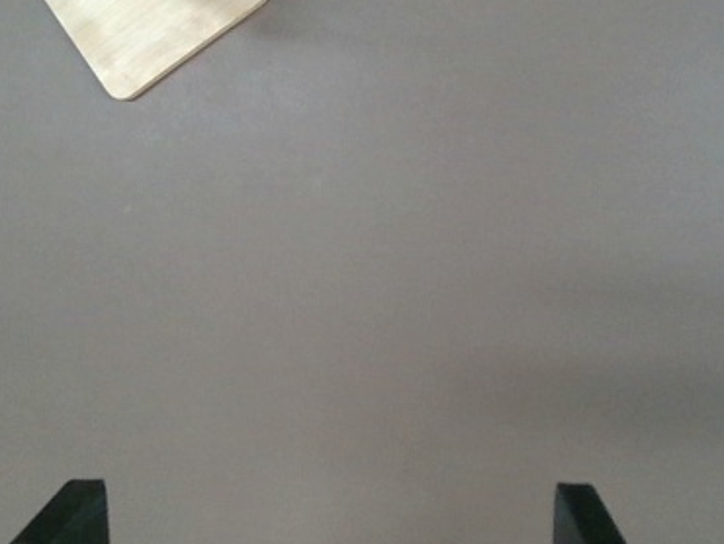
Q1. So how far away from us is point (x=597, y=288) in this picture? A rough figure will do. Don't use digits.
A1. Sixty-three centimetres

Q2. What is the distance between the camera and point (x=44, y=439)? A rough figure will do. Don't use digits.
A2. Sixty-eight centimetres

Q3. Determine whether point (x=153, y=28) is positioned at a distance of less than 200 centimetres from the camera.
A3. Yep

